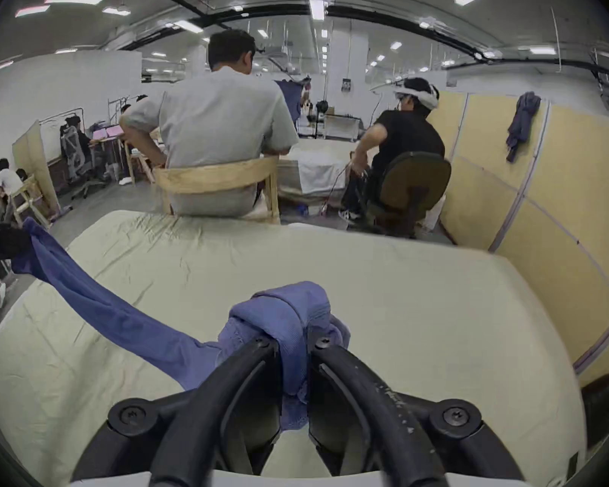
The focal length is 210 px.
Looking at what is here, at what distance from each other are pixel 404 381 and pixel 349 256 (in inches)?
15.90

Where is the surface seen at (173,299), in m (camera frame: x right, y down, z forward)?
(-0.333, 0.145, 0.470)

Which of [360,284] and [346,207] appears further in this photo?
[346,207]

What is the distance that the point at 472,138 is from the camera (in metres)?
1.319

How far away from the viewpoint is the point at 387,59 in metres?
4.473

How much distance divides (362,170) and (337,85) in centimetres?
517.5

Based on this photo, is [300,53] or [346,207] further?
[300,53]

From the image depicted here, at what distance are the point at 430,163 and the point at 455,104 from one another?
1408 millimetres

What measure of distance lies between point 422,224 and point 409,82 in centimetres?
129.4

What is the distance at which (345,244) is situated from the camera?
714 mm

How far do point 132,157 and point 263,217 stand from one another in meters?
2.747

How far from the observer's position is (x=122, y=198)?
199.8 centimetres

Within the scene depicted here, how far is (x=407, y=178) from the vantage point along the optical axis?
1002mm

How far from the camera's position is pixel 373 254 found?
2.230 feet

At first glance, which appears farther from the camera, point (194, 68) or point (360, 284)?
point (194, 68)

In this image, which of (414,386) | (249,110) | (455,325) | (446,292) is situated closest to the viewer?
(414,386)

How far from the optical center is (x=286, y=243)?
0.696 m

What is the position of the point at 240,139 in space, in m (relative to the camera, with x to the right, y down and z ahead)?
(-0.219, -0.351, 0.652)

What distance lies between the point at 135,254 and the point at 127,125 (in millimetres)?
509

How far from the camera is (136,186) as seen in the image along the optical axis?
91.00 inches

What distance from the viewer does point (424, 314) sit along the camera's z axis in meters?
0.479

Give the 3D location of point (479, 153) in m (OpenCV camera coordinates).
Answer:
(1.419, -0.708, 1.253)

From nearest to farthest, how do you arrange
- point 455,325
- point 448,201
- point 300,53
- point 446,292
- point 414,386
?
point 414,386 → point 455,325 → point 446,292 → point 448,201 → point 300,53
